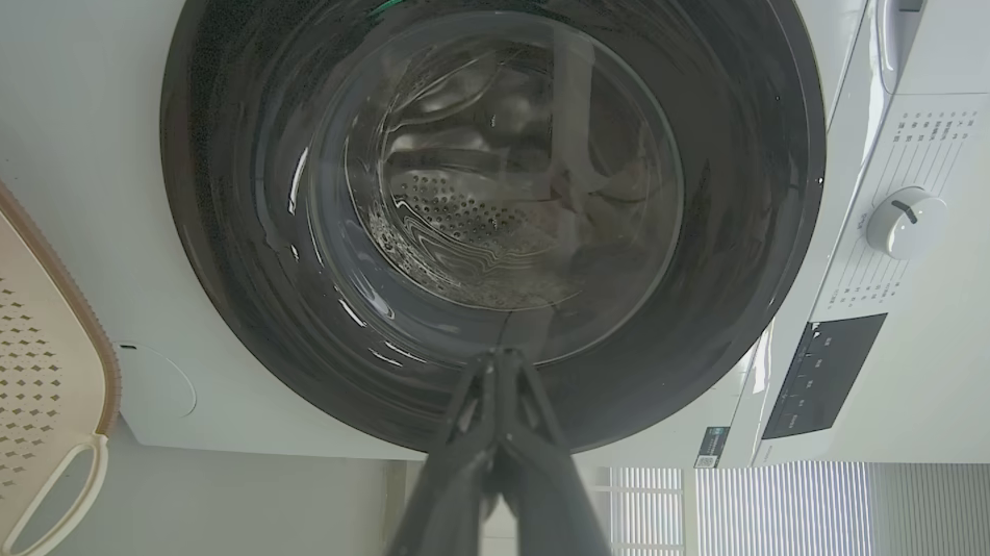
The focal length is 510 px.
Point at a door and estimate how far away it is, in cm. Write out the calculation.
Position in the image: (242, 285)
Opposite edges: (172, 212), (816, 212)
Size in the image = 816 − 172 = 644 px
Physical size ≈ 50.0 cm
Distance = focal length × physical size / size in the image = 510 × 50.0 / 644 = 39.6 cm
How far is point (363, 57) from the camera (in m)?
0.38
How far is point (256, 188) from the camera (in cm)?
40.3
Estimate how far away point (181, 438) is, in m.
0.61
